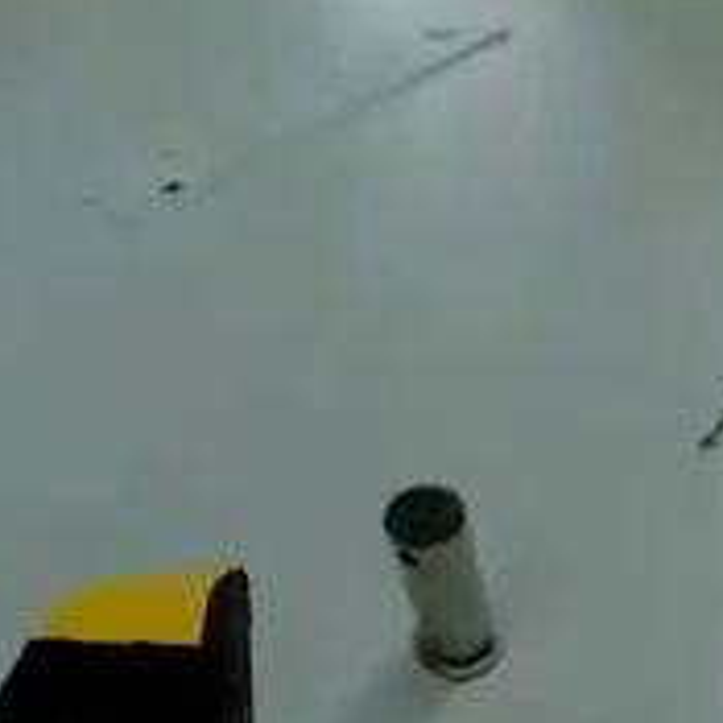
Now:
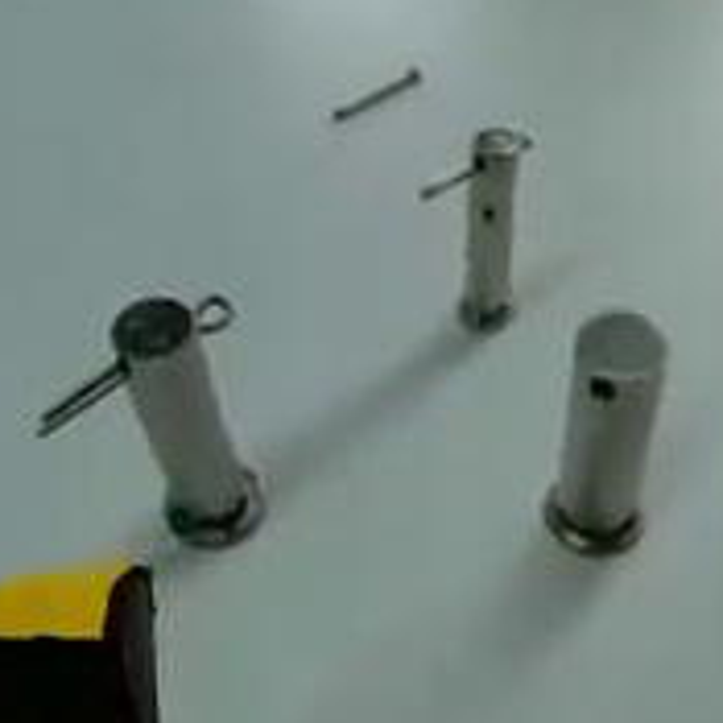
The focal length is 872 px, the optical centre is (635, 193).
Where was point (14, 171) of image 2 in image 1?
[290, 564]
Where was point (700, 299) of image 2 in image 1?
out of view
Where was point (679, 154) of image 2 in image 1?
out of view
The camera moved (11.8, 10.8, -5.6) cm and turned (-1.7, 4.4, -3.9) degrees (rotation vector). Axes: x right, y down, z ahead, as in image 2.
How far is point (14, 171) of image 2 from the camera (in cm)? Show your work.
In image 1: (290, 564)
Lens distortion: too large to triangulate
Depth by eye ≈ 28.6 cm
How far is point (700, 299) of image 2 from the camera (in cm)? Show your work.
In image 1: out of view, so can't triangulate
Depth by eye ≈ 29.1 cm
